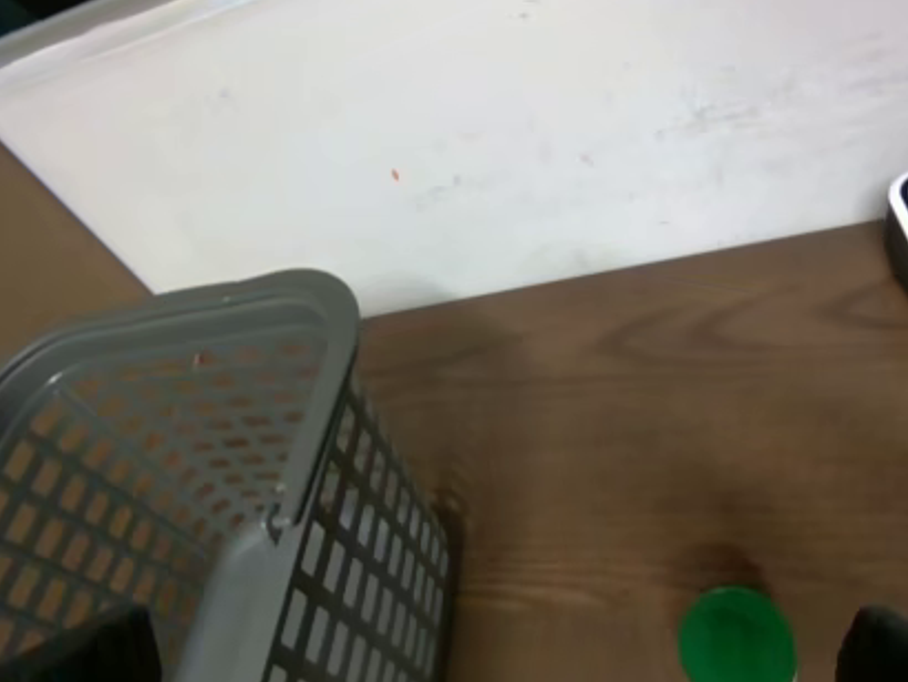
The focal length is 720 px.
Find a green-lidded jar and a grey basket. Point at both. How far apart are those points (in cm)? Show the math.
Green-lidded jar: pixel (736, 634), depth ~ 41.6 cm
Grey basket: pixel (164, 470), depth ~ 57.8 cm
Difference in the image plane ~ 41.3 cm
Depth difference = 57.8 - 41.6 = 16.2 cm
Total distance = sqrt(difference in the image plane**2 + depth difference**2) = sqrt(41.3**2 + 16.2**2) = 44.4 cm
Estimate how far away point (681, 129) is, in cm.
60.7
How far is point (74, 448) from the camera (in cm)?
52.4
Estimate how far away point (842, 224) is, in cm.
66.7
